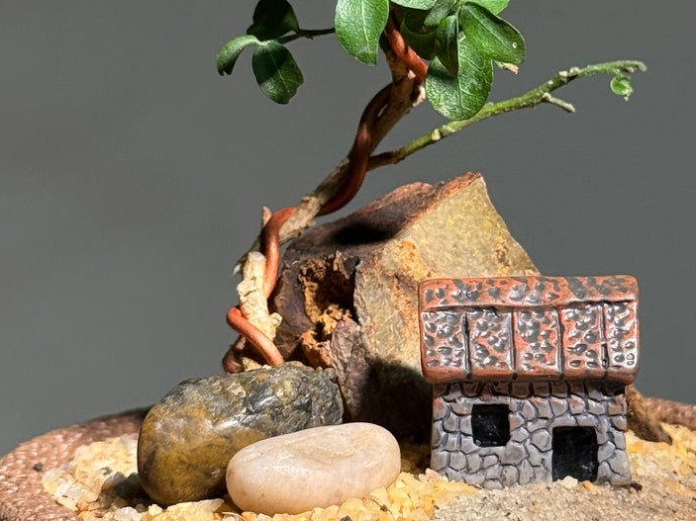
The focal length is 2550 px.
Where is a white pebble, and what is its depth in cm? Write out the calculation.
Position in the image: (313, 469)
Edges: (227, 485), (399, 451)
Apparent size = sqrt((399 - 227)^2 + (485 - 451)^2) = 175 px
Physical size ≈ 2.9 cm
Distance from the camera = focal length * physical size / apparent size = 2550 * 2.9 / 175 = 42.3 cm
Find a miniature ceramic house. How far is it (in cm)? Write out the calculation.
Position in the image: (531, 377)
Edges: (432, 434), (638, 313)
Apparent size = sqrt((638 - 432)^2 + (434 - 313)^2) = 239 px
Physical size ≈ 4.1 cm
Distance from the camera = focal length * physical size / apparent size = 2550 * 4.1 / 239 = 43.7 cm
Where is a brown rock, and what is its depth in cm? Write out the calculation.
Position in the image: (383, 289)
Edges: (332, 371), (467, 175)
Apparent size = sqrt((467 - 332)^2 + (371 - 175)^2) = 238 px
Physical size ≈ 4.4 cm
Distance from the camera = focal length * physical size / apparent size = 2550 * 4.4 / 238 = 47.1 cm
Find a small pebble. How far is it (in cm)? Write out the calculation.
Position in the image: (227, 424)
Edges: (138, 469), (331, 375)
Apparent size = sqrt((331 - 138)^2 + (469 - 375)^2) = 215 px
Physical size ≈ 3.7 cm
Distance from the camera = focal length * physical size / apparent size = 2550 * 3.7 / 215 = 43.9 cm
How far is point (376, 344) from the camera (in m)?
0.463
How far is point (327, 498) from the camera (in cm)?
42.5
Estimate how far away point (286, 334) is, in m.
0.477
